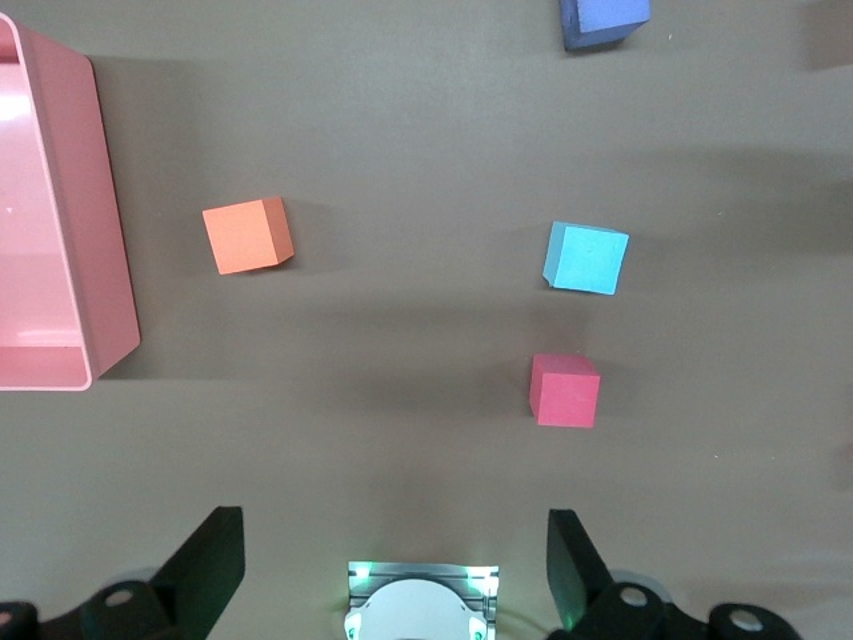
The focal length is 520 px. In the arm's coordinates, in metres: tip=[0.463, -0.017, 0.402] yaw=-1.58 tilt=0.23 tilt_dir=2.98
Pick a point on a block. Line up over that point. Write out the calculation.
Block: pixel (247, 232)
Spot straight below the gripper: (433, 265)
Offset right in the image ≈ -0.173 m
Offset up in the image ≈ 0.045 m
Image right, in the arm's axes = (cos(yaw), sin(yaw)) = (cos(-1.58), sin(-1.58)) = (-0.009, -1.000)
Image up, in the arm's axes = (-sin(yaw), cos(yaw)) = (1.000, -0.009)
Move = offset right × image right + offset up × image up = -0.173 × (-0.009, -1.000) + 0.045 × (1.000, -0.009) = (0.047, 0.173) m
Target = tip + move = (0.463, -0.017) + (0.047, 0.173) = (0.510, 0.156) m
Length of the move = √(0.047² + 0.173²) = 0.179 m
Lined up already (within 0.02 m)? 0.179 ≥ 0.02, so no
